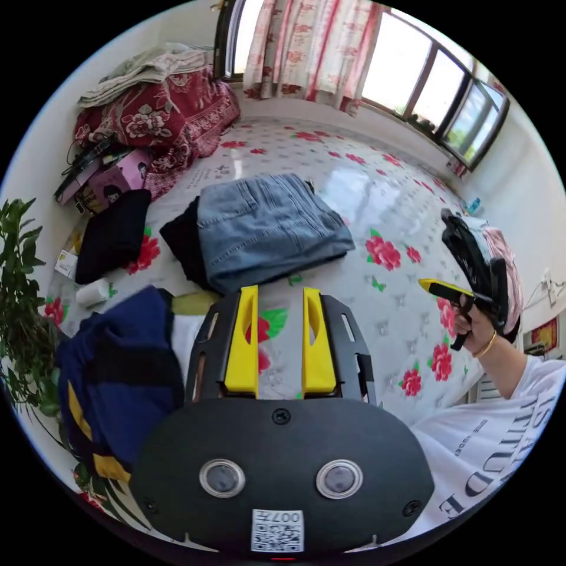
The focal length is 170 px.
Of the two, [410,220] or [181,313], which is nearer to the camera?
[181,313]

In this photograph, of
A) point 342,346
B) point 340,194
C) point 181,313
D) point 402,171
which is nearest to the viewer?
point 342,346

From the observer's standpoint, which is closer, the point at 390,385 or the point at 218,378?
the point at 218,378

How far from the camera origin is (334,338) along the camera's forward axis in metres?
0.08

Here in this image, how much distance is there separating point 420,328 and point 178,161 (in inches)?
41.25

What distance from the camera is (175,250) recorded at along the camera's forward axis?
1.059 feet

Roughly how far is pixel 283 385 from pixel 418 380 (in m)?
0.37

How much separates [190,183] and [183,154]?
0.15 metres

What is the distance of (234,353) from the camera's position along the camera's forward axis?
0.07 m

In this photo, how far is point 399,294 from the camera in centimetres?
41.0

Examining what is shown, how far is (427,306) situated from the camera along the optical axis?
1.343 feet

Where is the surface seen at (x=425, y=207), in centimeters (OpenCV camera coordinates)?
(79.4, -46.2, 67.2)

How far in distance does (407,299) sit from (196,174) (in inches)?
34.57

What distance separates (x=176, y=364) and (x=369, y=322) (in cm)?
39.1

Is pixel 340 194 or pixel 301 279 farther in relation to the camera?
pixel 340 194

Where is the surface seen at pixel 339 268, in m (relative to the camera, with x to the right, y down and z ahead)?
(0.140, -0.051, 0.415)

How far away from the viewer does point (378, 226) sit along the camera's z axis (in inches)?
20.08

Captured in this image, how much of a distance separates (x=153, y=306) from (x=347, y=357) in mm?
204

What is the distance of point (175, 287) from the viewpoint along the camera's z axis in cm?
33.7

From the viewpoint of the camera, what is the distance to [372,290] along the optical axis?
0.40 metres

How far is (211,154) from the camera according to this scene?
0.59 meters

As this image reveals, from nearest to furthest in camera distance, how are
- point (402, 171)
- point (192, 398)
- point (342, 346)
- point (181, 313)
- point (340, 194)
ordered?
point (192, 398)
point (342, 346)
point (181, 313)
point (340, 194)
point (402, 171)

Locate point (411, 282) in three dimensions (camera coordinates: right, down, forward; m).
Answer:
(0.399, -0.020, 0.436)
